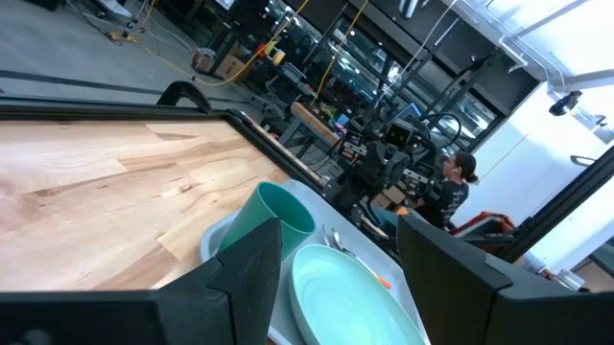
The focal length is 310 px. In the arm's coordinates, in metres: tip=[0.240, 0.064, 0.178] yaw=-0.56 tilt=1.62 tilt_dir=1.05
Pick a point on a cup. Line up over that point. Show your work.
Cup: at (291, 212)
Going straight down, the gripper lands: below the picture
Error right in the picture ~ 0.035 m
Error up in the picture ~ 0.242 m
Picture right, in the arm's axes = (cos(yaw), sin(yaw)) = (cos(-0.56), sin(-0.56)) = (0.847, -0.531)
Picture up, in the arm's axes = (-sin(yaw), cos(yaw)) = (0.531, 0.847)
Move = error right * picture right + error up * picture up = 0.035 * (0.847, -0.531) + 0.242 * (0.531, 0.847) = (0.158, 0.186) m
Goal = tip + move = (0.240, 0.064) + (0.158, 0.186) = (0.398, 0.250) m
Distance to move = sqrt(0.158**2 + 0.186**2) = 0.244 m
Lined up before moving (within 0.02 m)? 0.244 >= 0.02, so no
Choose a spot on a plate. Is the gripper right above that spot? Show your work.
Plate: at (348, 311)
Going straight down, the gripper lands: below the picture
Error right in the picture ~ 0.201 m
Error up in the picture ~ 0.271 m
Picture right, in the arm's axes = (cos(yaw), sin(yaw)) = (cos(-0.56), sin(-0.56)) = (0.847, -0.531)
Picture up, in the arm's axes = (-sin(yaw), cos(yaw)) = (0.531, 0.847)
Move = error right * picture right + error up * picture up = 0.201 * (0.847, -0.531) + 0.271 * (0.531, 0.847) = (0.314, 0.123) m
Goal = tip + move = (0.240, 0.064) + (0.314, 0.123) = (0.554, 0.187) m
Distance to move = sqrt(0.314**2 + 0.123**2) = 0.337 m
Lined up (within 0.02 m)? 0.337 >= 0.02, so no
